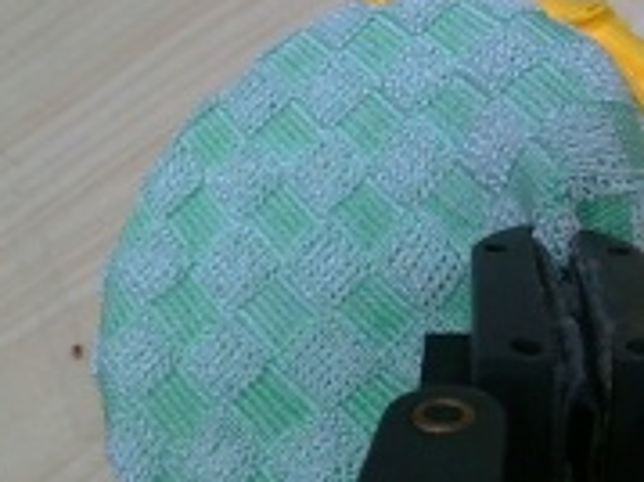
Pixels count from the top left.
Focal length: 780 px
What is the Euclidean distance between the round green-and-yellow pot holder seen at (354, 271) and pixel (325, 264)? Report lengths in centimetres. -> 0.5 cm
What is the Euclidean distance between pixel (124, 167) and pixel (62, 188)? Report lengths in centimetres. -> 1.9 cm
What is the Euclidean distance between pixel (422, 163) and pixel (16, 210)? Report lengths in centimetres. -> 13.8 cm
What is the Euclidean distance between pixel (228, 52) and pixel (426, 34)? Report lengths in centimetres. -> 7.9 cm
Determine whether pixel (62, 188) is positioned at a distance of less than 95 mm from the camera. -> no
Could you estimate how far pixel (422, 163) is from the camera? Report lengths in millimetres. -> 124 mm
